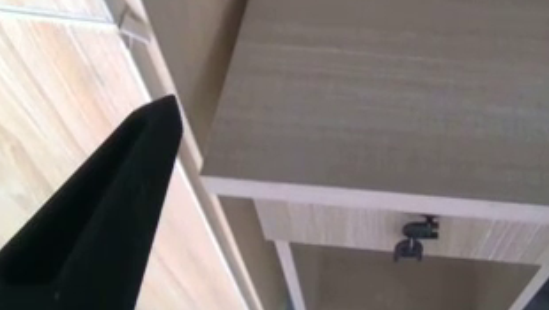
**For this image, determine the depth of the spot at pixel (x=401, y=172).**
41.3 cm

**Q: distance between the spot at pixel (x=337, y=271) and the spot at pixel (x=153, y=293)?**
29.4 cm

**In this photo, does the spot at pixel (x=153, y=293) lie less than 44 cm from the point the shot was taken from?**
No

